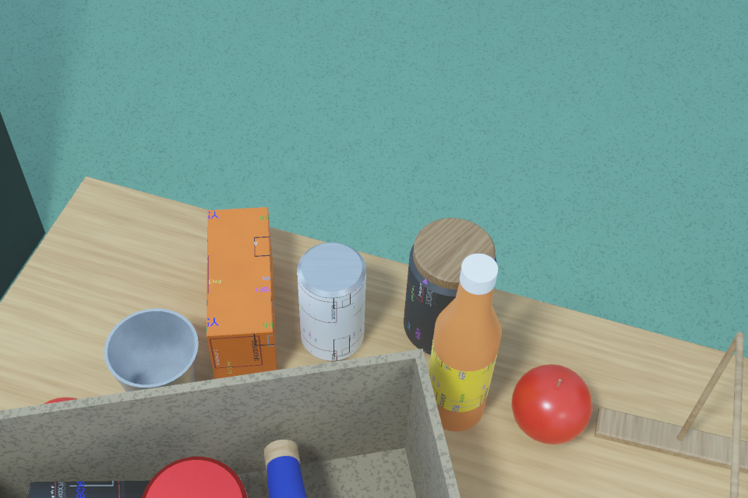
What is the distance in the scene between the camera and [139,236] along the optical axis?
1.127 meters

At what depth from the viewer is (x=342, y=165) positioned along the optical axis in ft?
7.546

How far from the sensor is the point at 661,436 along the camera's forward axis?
97.9 cm

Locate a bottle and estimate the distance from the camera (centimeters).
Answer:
(466, 346), 87.4 centimeters

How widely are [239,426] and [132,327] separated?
0.170 metres

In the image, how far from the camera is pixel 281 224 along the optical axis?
218.9 centimetres

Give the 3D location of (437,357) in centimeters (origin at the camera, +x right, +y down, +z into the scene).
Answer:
(5.7, 9.8, 90.9)

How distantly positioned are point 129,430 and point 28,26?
1979 millimetres

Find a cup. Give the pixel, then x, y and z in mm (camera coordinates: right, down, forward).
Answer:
(152, 350), at (-222, 102, 1007)

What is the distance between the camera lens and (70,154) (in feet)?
7.538

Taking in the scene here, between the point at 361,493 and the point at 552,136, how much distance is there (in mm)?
1575

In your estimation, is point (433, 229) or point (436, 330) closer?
point (436, 330)

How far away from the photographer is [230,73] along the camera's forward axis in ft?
8.123

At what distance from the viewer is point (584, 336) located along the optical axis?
106.2 centimetres

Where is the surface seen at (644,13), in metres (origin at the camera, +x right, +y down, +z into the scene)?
(0.717, -0.625, 2.660)

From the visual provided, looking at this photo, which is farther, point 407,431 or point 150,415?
point 407,431

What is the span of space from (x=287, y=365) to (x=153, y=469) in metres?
0.181

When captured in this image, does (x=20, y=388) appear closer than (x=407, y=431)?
No

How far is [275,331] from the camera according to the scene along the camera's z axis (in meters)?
1.051
